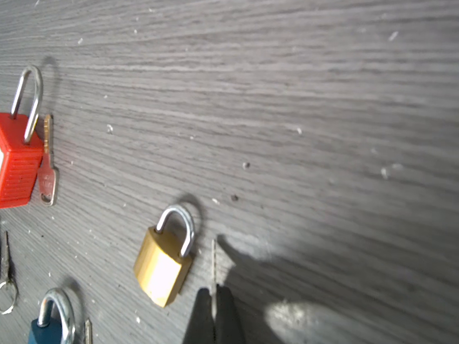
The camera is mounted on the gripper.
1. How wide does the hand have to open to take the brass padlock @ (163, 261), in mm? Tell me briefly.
Somewhere near 21 millimetres.
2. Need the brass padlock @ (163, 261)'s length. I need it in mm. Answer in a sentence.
It measures roughly 35 millimetres.
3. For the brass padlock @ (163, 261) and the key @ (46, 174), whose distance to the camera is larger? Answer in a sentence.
The more distant is the key.
